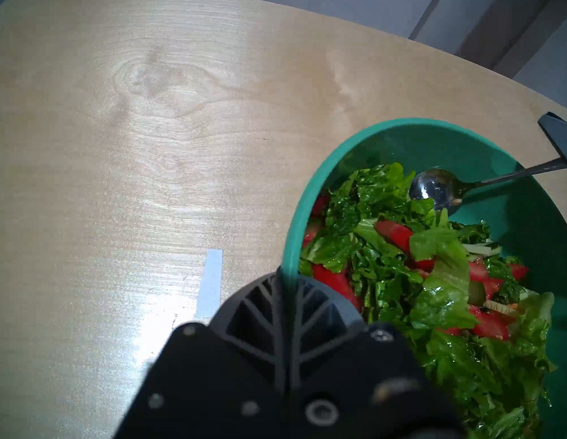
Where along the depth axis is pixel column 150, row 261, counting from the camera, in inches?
7.0in
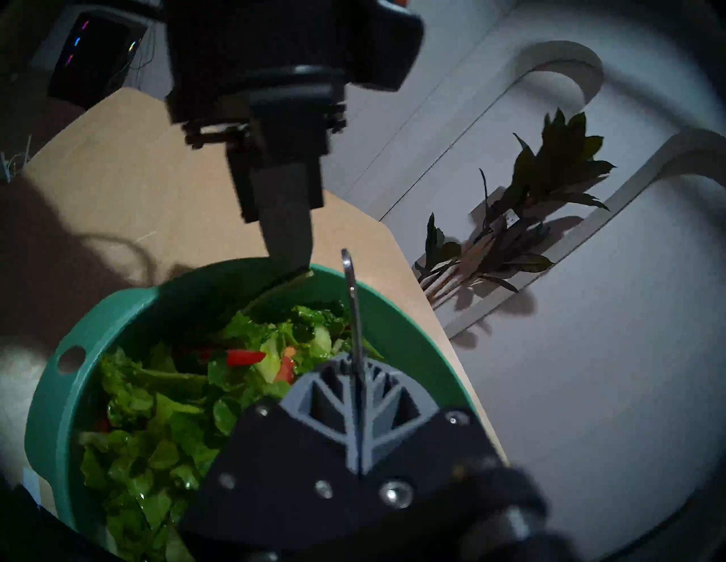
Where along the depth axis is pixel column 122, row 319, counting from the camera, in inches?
3.6in
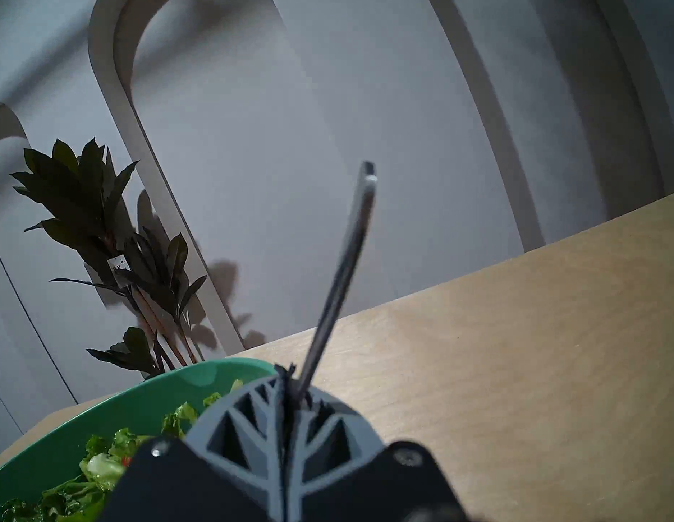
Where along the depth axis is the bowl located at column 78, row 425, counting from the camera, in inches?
8.2in
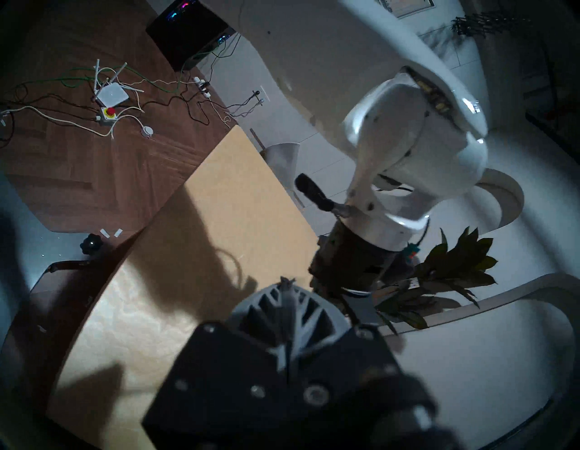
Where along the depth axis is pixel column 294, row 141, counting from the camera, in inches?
93.2in
